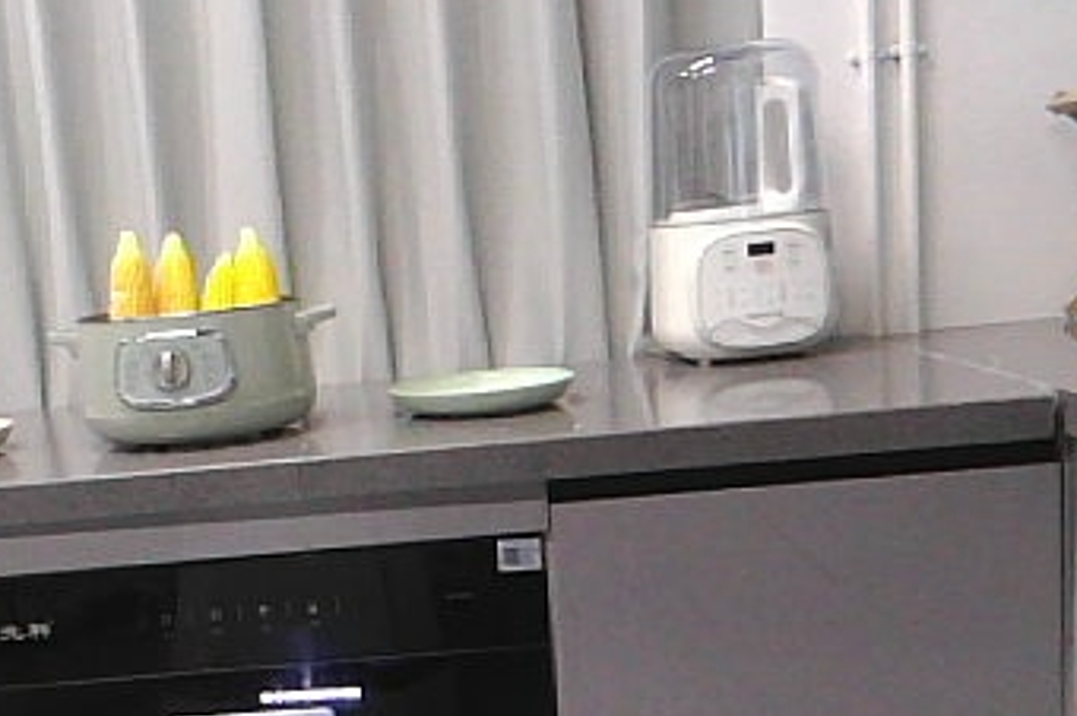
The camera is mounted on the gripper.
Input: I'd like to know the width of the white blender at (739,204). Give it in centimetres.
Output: Approx. 20.4 centimetres.
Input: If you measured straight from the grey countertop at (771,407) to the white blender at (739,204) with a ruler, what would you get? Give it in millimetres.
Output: Approx. 453 millimetres.
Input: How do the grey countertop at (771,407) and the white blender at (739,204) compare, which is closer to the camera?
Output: The grey countertop.
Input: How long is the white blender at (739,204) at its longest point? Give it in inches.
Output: Approx. 14.2 inches.
